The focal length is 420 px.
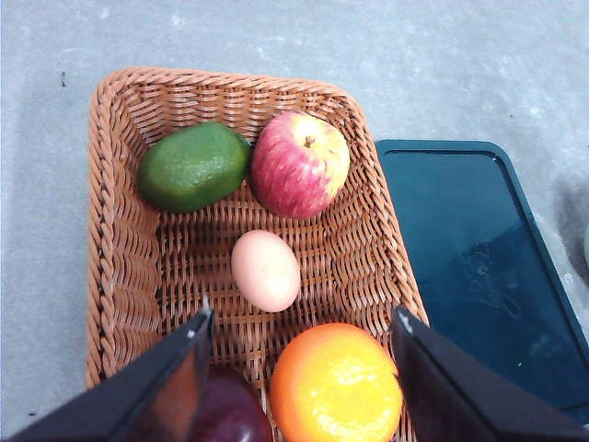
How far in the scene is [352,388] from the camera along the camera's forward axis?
231mm

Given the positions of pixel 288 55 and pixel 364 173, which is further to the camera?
pixel 288 55

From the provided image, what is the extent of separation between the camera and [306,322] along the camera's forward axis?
30.4 cm

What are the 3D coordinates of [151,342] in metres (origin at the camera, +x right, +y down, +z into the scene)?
(-0.096, 0.075, 0.260)

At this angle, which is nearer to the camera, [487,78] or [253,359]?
[253,359]

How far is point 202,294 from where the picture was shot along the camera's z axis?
0.951ft

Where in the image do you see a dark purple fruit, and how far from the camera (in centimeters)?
(228, 415), 20.9 centimeters

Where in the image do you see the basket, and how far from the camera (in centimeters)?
[111,231], 23.9 centimeters

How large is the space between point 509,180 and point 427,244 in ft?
0.443

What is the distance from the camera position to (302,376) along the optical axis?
23.3 centimetres

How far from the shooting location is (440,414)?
9.1 centimetres

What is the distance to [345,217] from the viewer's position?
1.070 ft

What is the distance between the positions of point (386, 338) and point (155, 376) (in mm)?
218

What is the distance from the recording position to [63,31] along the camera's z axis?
365 millimetres

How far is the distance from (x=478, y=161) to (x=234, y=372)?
0.336 metres

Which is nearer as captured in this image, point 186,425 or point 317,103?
point 186,425

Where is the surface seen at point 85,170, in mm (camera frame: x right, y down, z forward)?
(-166, -37, 316)

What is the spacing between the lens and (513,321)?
365mm

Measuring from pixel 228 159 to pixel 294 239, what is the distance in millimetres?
85
